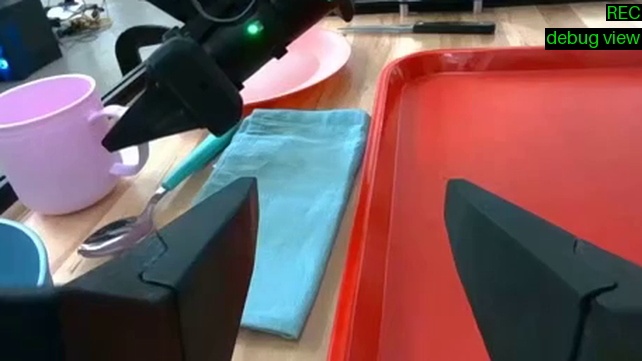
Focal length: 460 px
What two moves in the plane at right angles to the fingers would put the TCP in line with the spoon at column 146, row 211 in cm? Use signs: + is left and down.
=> [+14.1, +12.5]
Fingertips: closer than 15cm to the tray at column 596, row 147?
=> No
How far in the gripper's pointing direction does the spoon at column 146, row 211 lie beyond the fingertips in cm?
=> 20.4
